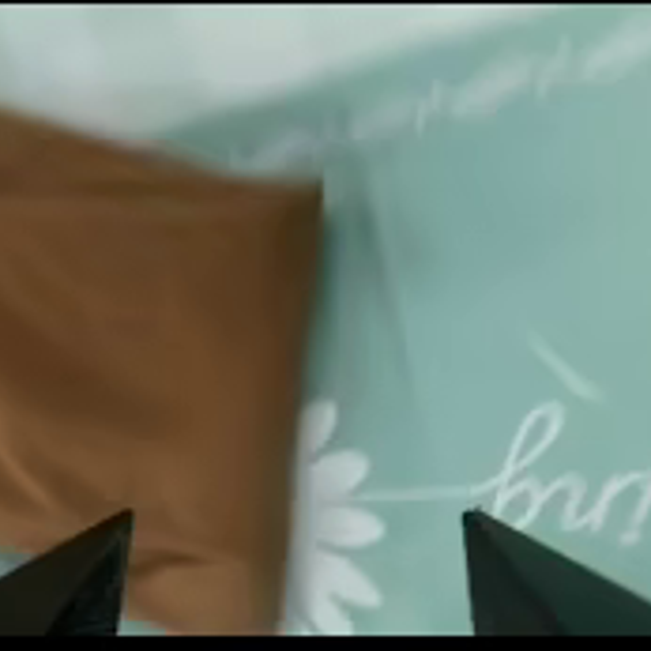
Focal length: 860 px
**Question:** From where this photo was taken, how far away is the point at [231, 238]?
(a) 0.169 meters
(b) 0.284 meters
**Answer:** (b) 0.284 meters

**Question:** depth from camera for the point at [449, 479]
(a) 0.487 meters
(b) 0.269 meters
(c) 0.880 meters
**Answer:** (b) 0.269 meters

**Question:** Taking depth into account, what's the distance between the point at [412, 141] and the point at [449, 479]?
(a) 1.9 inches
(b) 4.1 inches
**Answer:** (b) 4.1 inches

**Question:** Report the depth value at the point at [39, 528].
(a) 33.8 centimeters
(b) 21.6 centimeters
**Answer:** (a) 33.8 centimeters

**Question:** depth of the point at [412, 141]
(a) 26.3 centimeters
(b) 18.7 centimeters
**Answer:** (a) 26.3 centimeters

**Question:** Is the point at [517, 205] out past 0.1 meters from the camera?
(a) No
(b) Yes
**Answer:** (b) Yes

